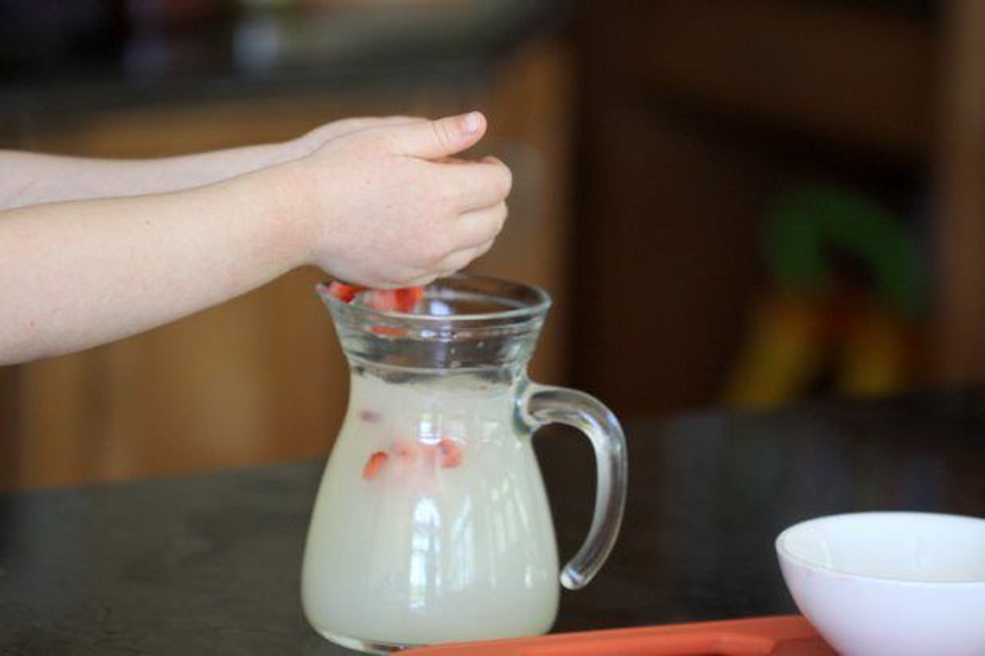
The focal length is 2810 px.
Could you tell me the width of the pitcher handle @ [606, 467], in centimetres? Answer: 4.0 cm.
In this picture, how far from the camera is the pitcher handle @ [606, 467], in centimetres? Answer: 117.2 cm.
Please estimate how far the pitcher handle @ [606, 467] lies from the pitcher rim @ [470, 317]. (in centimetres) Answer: 8.7 cm.
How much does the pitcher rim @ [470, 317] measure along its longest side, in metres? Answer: 0.096 m.
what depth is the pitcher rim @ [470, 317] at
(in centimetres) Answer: 115.0 cm.
